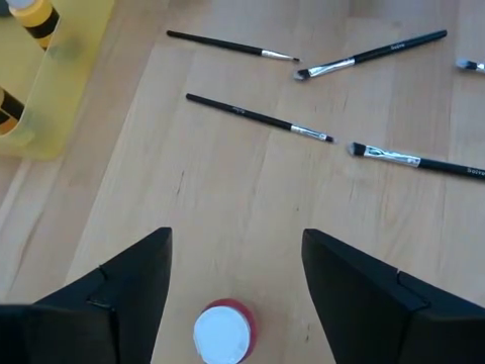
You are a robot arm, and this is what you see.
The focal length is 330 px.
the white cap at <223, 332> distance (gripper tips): 0.07 m
